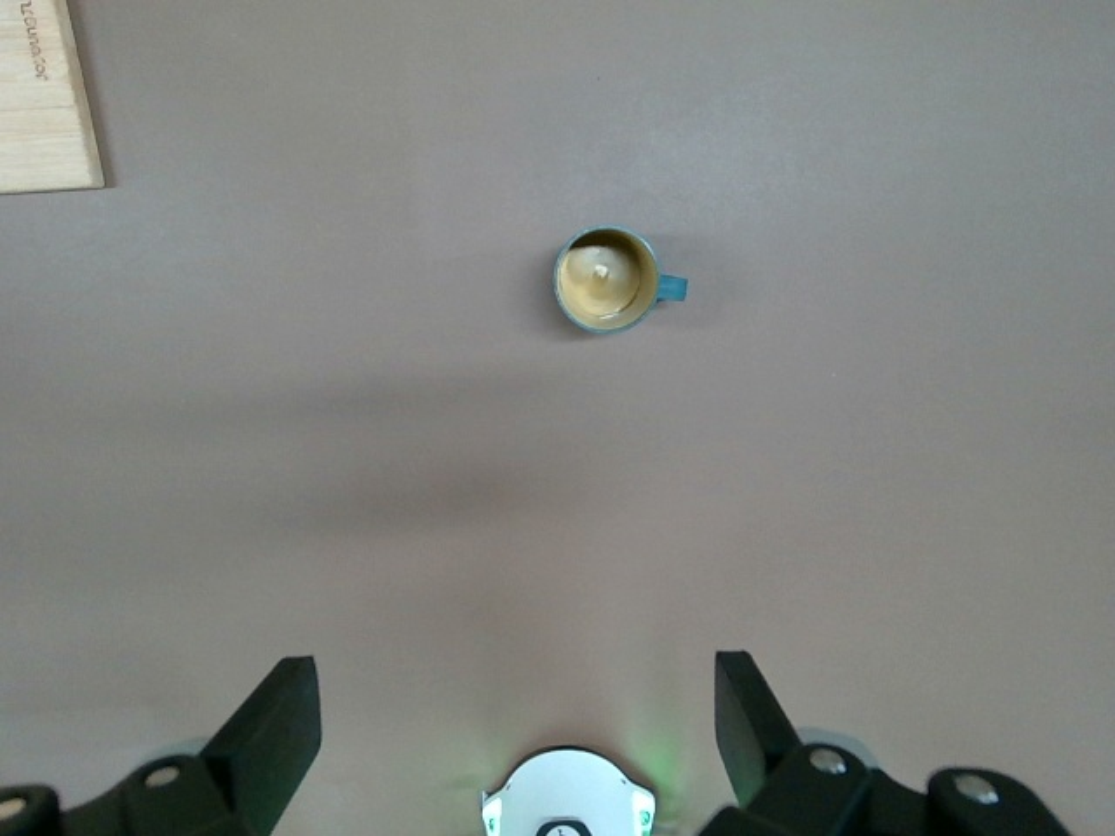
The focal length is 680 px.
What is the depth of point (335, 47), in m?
0.557
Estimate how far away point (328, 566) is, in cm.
67.3
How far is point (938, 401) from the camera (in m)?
0.622
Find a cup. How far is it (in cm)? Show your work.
Position in the image: (610, 283)
Edge pixels: (590, 229), (637, 320)
Size in the image = √((637 - 590)² + (320 - 229)²) = 102 px
Real size ≈ 9.3 cm
Depth = focal length · real size / size in the image = 680 · 9.3 / 102 = 62.0 cm
